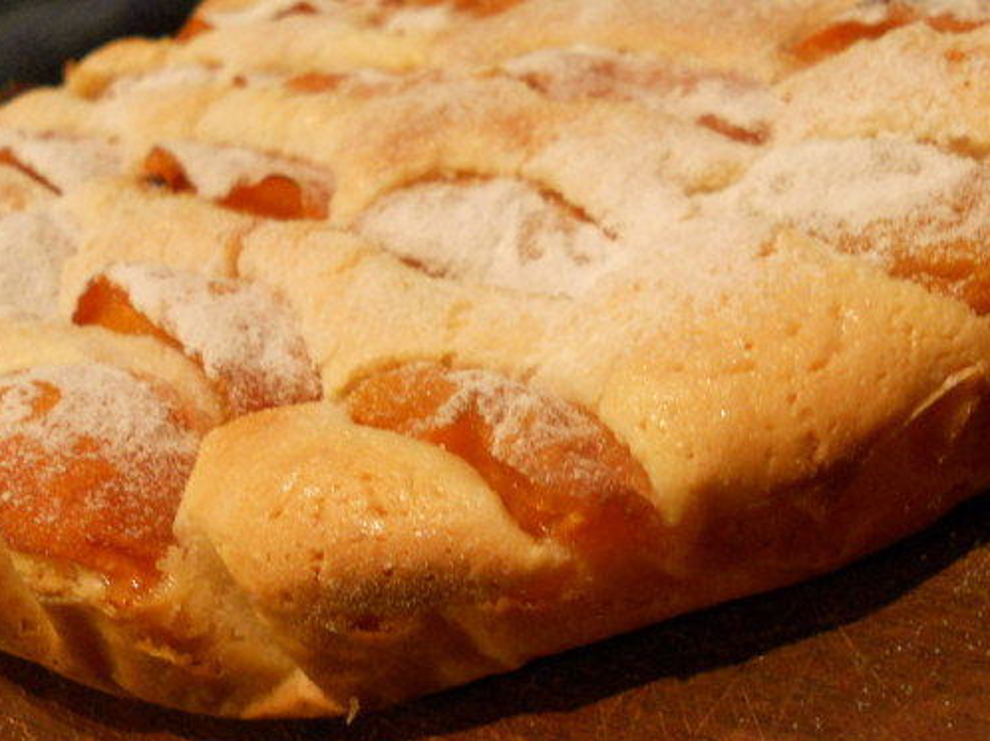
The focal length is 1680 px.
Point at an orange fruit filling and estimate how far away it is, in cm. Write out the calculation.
Pixel: (523, 451)
Endpoints: (368, 376), (655, 527)
Span in pixels = sqrt((655 - 368)^2 + (527 - 376)^2) = 324 px
Physical span ≈ 3.5 cm
Distance from the camera = focal length * physical span / span in pixels = 1680 * 3.5 / 324 = 18.1 cm
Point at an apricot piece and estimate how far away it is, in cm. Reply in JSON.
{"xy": [939, 233], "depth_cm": 19.0}
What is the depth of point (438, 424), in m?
0.186
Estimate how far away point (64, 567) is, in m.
0.183
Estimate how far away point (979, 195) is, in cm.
19.3
